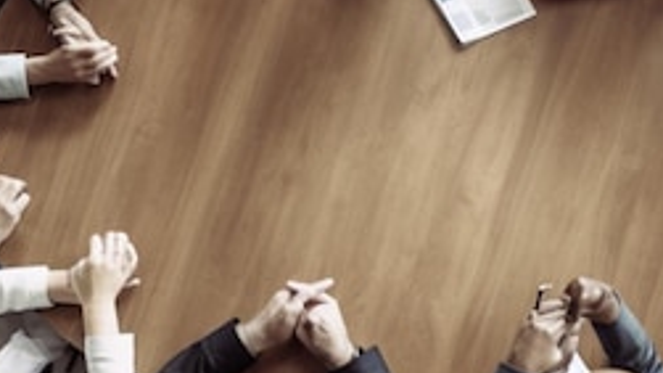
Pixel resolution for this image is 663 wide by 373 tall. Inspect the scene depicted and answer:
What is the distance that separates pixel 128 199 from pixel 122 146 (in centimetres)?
13

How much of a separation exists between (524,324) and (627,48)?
76 cm

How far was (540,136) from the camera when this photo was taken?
2.75 m

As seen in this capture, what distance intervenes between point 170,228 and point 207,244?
0.31 feet

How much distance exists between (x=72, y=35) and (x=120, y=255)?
567 mm

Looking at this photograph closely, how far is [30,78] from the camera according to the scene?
9.36 feet

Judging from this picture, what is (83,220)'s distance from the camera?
2771 millimetres

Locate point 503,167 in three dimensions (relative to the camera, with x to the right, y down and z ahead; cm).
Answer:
(41, -4, 272)

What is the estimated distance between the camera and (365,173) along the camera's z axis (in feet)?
9.00

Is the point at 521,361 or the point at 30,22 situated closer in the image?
the point at 521,361

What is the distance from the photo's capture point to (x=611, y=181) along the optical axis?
2.70m

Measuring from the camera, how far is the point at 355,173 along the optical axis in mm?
2746

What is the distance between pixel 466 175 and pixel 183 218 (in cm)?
67

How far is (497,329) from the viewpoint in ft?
8.57

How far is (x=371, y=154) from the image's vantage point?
2757 millimetres

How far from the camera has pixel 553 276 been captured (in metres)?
2.64

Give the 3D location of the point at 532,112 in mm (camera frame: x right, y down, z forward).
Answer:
(484, -178, 2766)

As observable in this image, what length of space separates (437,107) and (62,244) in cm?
93

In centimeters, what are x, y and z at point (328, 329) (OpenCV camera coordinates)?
(0, 31, 256)
